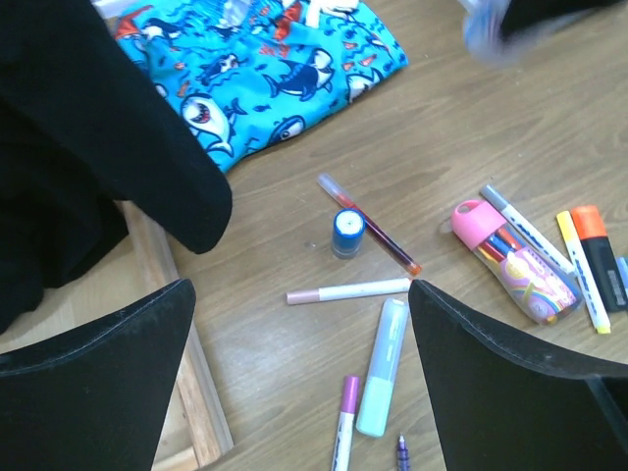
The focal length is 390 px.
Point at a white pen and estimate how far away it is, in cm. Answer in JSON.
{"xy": [522, 225], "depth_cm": 38.7}
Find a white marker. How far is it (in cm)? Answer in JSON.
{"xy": [599, 314], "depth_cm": 35.5}
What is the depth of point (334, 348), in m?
0.353
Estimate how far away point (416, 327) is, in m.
0.142
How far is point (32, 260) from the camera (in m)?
0.322
